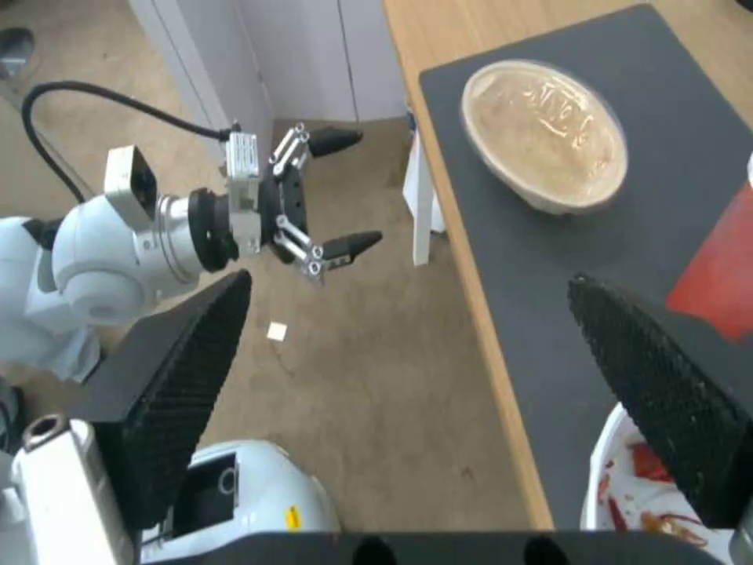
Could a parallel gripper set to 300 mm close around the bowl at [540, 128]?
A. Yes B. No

A

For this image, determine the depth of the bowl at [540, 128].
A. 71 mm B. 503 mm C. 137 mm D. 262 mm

B

